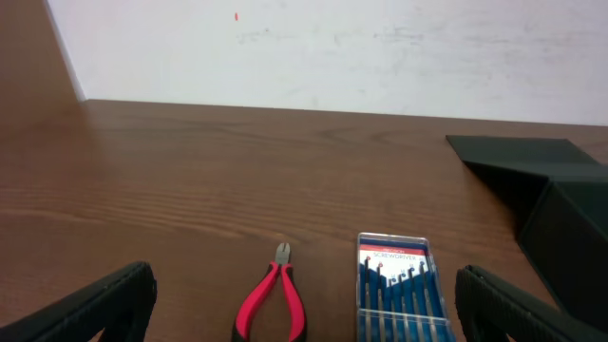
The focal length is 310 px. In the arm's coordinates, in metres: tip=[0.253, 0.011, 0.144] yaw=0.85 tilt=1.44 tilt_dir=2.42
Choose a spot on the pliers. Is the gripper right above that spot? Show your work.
Pliers: at (295, 302)
Going straight down, the gripper lands: below the image
Gap right in the image: about -0.006 m
Gap up in the image: about 0.090 m
Image right, in the arm's axes = (cos(yaw), sin(yaw)) = (cos(0.85), sin(0.85)) = (0.660, 0.751)
Image up, in the arm's axes = (-sin(yaw), cos(yaw)) = (-0.751, 0.660)
Move = gap right * image right + gap up * image up = -0.006 * (0.660, 0.751) + 0.090 * (-0.751, 0.660) = (-0.072, 0.055) m
New position = tip + move = (0.253, 0.011) + (-0.072, 0.055) = (0.181, 0.066) m
Length of the move = sqrt((-0.072)^2 + 0.055^2) = 0.091 m
Lined up (within 0.02 m)? 0.091 >= 0.02, so no
